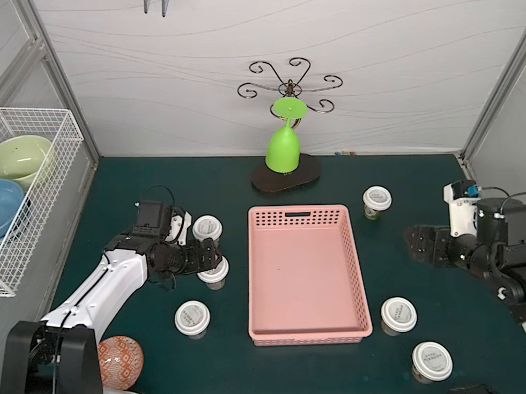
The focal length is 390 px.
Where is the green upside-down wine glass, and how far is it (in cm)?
(282, 148), 92.4 cm
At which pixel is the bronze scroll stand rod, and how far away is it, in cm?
(294, 92), 93.9 cm
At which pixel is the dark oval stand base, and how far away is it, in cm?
(265, 180), 117.0 cm
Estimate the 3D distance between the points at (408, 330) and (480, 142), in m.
0.688
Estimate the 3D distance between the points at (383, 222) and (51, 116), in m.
0.866
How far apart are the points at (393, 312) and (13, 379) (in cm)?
69.6
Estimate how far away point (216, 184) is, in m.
1.168
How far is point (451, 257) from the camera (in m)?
0.642
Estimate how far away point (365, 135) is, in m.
1.215
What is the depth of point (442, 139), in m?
1.239
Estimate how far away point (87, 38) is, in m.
0.971
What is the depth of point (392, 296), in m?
0.854
